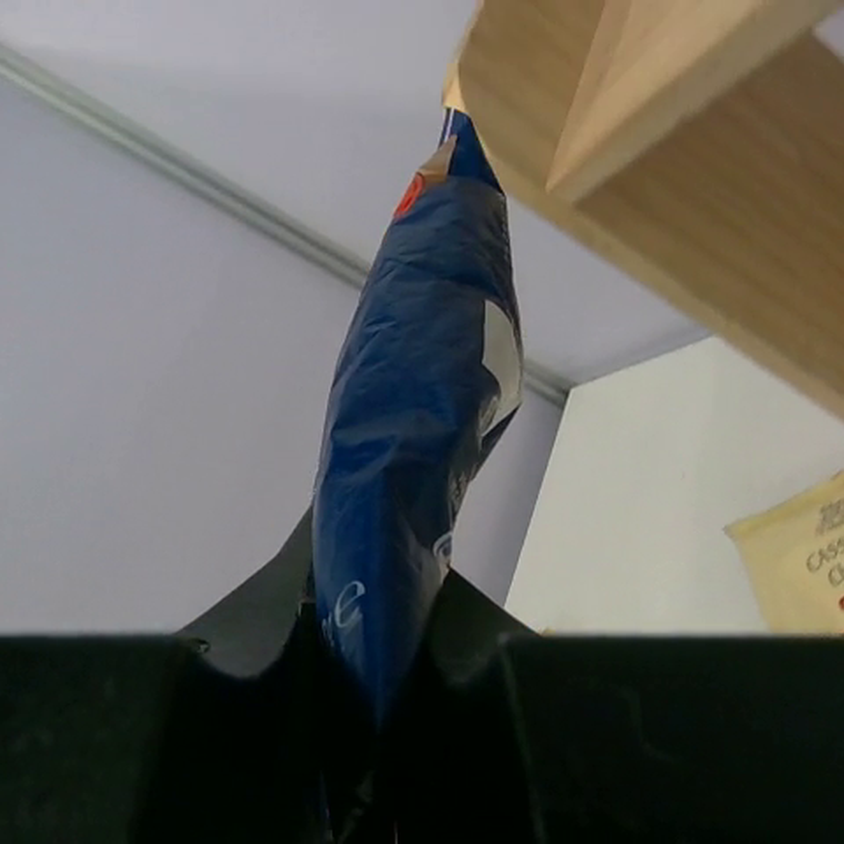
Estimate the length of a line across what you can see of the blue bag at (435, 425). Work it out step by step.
True size ≈ 2.6 cm
Edges: (333, 389), (492, 445)
Size in pixels = √((492 - 333)² + (445 - 389)²) = 169 px
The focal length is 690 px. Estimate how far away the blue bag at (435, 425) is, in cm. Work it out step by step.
Depth = focal length × true size / size in pixels = 690 × 2.6 / 169 = 10.6 cm
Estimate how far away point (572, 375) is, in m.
1.03
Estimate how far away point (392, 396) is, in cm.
9.7
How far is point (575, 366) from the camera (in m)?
1.01
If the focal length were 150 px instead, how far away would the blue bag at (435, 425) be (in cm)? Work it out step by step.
Depth = focal length × true size / size in pixels = 150 × 2.6 / 169 = 2.3 cm
